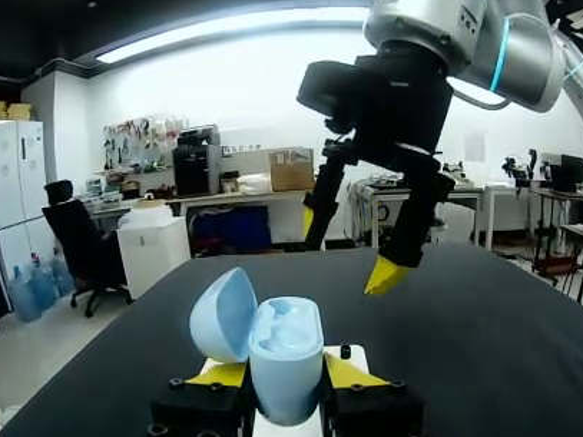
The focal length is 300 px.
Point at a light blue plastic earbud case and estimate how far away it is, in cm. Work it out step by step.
Pixel: (282, 348)
Edges: (212, 282), (316, 386)
Span in pixels = sqrt((316 - 212)^2 + (386 - 282)^2) = 147 px
Real span: about 5.2 cm
Distance = focal length * real span / span in pixels = 300 * 5.2 / 147 = 10.6 cm
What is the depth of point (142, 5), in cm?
220.6
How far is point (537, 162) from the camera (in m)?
2.518
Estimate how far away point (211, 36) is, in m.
2.751
